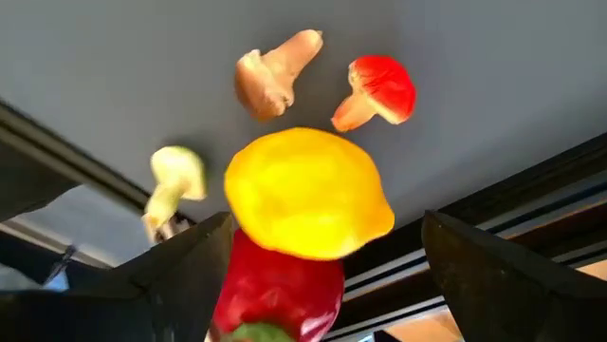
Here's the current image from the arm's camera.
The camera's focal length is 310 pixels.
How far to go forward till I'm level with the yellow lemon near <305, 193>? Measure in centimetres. Approximately 0.8 centimetres.
